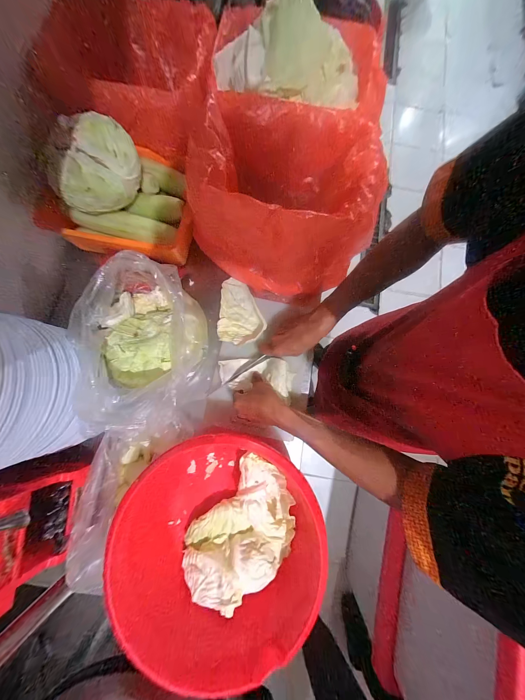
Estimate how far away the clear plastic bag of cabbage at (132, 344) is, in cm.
42.2
